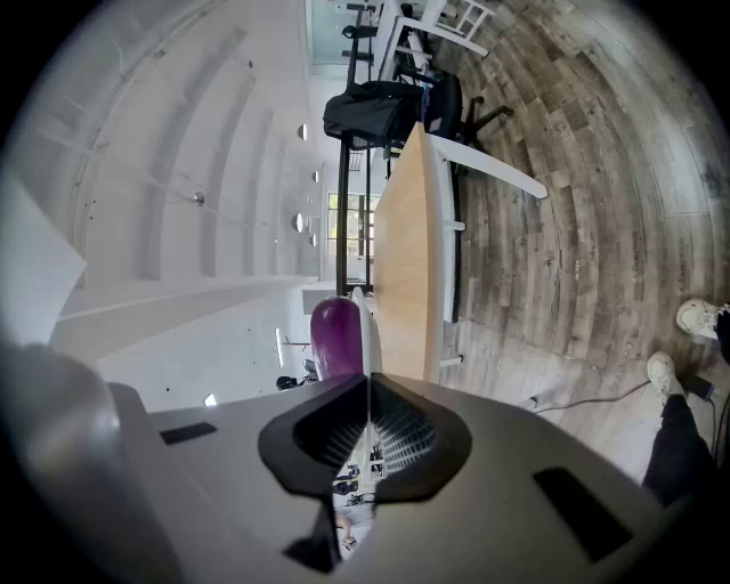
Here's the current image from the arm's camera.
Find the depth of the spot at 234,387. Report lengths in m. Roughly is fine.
2.96 m
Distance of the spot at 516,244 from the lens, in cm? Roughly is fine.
73 cm
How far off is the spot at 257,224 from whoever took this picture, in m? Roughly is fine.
4.24 m
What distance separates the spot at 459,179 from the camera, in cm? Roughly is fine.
114 cm
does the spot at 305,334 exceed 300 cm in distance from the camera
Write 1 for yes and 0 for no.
1
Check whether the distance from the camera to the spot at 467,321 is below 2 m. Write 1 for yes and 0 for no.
1
